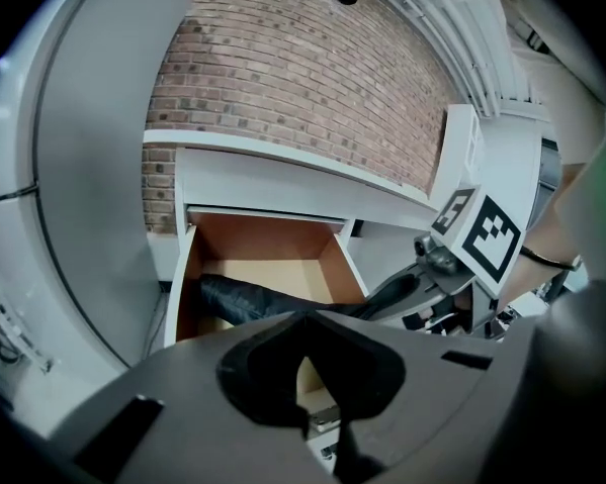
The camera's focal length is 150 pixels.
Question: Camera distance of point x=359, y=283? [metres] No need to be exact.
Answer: approx. 0.27 m

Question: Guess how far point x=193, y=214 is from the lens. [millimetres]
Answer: approx. 210 mm

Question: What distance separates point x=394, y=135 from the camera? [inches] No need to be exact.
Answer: approx. 34 in

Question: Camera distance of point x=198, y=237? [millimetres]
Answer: approx. 244 mm

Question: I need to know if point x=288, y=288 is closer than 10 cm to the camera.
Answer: no

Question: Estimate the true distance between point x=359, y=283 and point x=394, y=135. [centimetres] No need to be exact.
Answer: approx. 117 cm

